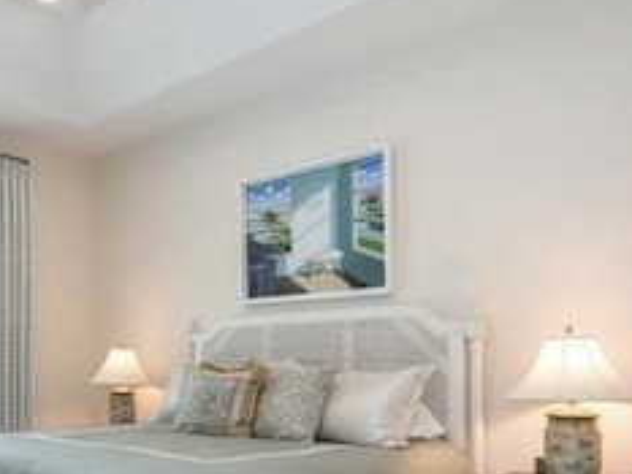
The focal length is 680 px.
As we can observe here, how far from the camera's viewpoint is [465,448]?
337cm

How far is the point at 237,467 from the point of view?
2331 mm

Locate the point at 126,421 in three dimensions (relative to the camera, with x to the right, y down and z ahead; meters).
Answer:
(-1.26, 1.24, 4.33)

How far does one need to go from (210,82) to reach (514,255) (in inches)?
73.5

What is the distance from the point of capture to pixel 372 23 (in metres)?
3.66

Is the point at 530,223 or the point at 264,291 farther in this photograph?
the point at 264,291

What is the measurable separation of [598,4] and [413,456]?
204 cm

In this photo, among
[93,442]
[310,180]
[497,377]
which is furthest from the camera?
[310,180]

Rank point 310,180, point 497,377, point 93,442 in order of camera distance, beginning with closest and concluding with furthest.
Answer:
point 93,442
point 497,377
point 310,180

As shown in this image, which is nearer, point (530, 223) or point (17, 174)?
point (530, 223)

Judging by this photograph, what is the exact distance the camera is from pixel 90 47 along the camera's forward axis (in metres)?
4.33

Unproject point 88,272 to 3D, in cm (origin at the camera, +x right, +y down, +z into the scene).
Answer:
(-176, 25, 508)

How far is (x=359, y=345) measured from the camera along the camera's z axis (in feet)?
12.3

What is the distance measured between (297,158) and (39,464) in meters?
2.46

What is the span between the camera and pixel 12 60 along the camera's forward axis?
4.05m

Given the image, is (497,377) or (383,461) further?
(497,377)

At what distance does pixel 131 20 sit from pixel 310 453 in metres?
2.75

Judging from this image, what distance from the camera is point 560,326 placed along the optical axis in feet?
11.1

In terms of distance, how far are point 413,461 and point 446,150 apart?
1.57 metres

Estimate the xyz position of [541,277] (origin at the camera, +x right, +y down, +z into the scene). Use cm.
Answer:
(92, 22, 345)

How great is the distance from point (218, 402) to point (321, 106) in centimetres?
180

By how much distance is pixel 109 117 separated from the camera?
4.43 meters

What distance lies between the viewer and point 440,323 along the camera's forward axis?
356 centimetres
